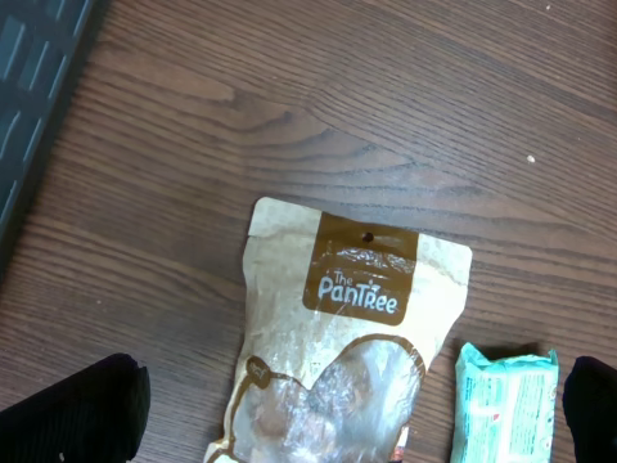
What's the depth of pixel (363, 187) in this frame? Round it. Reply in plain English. The z-distance from the camera to pixel (363, 187) is 29 cm.
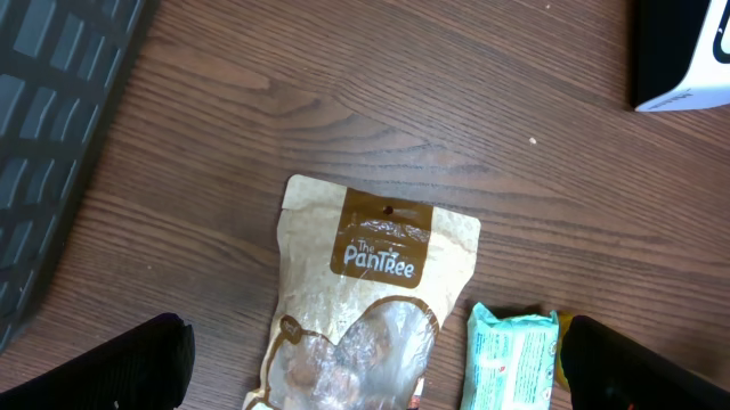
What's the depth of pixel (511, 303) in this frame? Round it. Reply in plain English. The z-distance from the camera to pixel (511, 303) is 32 cm.
